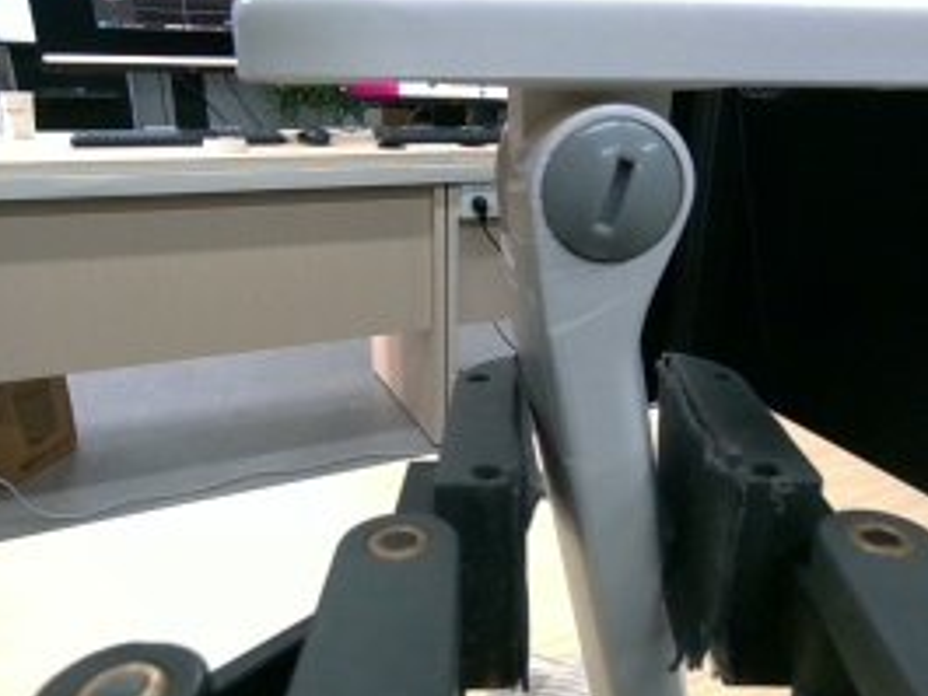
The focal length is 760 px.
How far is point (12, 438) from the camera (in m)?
1.677
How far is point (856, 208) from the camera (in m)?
1.332
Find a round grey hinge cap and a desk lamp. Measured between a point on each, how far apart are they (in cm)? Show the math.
Round grey hinge cap: at (611, 176), depth ≈ 7.2 cm
Desk lamp: at (597, 29), depth ≈ 6.0 cm
Offset in the image plane ≈ 0.9 cm
Depth offset = 7.2 - 6.0 = 1.2 cm
Total distance = √(offset in the image plane² + depth offset²) = √(0.9² + 1.2²) = 1.5 cm
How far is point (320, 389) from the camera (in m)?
2.282
